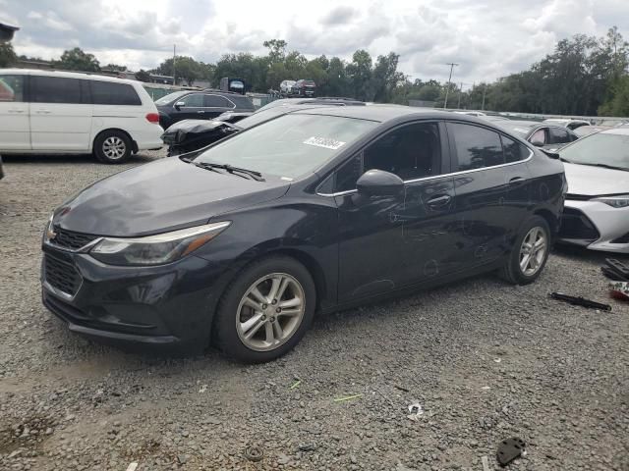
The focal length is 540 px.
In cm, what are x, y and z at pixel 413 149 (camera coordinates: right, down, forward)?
(75, -65, 409)

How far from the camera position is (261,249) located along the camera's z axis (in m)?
3.17

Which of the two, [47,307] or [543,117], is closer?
[47,307]

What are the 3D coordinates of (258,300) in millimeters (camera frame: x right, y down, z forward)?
(-339, 399, 3271)

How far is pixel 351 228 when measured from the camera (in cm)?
359

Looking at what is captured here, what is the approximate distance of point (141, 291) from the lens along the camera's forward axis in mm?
2910

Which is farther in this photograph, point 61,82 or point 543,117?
point 543,117

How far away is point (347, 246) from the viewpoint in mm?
3586

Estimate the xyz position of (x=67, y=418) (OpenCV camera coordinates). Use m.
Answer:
(-1.28, 0.95, 2.77)

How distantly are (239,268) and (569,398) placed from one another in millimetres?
2142

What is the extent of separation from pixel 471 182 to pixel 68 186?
6659 mm

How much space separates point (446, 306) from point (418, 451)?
2007mm

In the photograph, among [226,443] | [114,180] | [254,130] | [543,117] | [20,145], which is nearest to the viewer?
[226,443]

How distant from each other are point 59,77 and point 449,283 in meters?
8.84

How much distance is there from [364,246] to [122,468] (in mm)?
1993

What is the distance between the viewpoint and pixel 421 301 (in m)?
4.61

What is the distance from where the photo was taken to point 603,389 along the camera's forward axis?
3396 millimetres

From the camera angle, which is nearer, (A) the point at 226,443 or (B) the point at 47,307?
(A) the point at 226,443

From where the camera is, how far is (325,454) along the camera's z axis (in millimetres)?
2633

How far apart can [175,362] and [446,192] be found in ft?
7.68

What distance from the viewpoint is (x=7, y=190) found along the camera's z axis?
797 cm

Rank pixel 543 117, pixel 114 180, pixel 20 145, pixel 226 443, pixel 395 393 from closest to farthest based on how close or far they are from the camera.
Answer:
pixel 226 443 < pixel 395 393 < pixel 114 180 < pixel 20 145 < pixel 543 117

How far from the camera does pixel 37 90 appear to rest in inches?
390
